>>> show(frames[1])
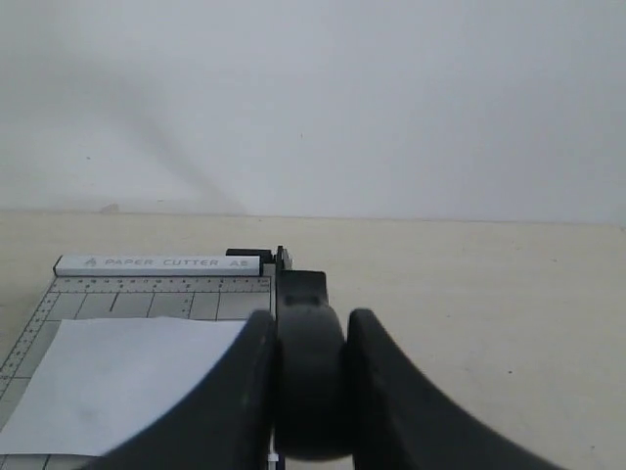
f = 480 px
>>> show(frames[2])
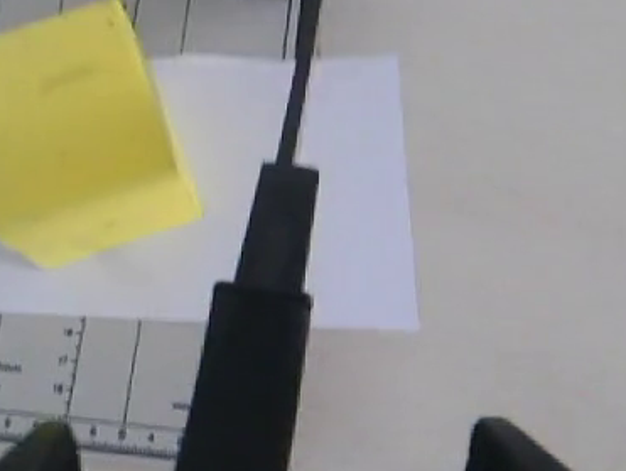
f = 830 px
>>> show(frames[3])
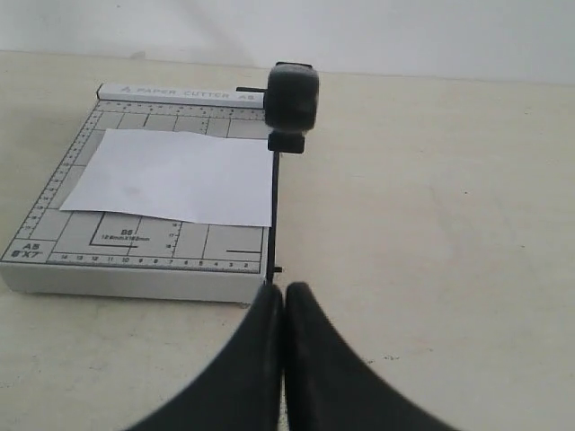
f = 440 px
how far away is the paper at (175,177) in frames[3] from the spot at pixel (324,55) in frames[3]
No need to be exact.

12 inches.

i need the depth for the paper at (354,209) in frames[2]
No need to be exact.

13 inches.

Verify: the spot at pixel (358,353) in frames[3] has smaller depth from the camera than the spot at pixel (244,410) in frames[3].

No.

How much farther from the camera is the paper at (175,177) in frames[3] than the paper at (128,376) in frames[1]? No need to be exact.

2 inches.

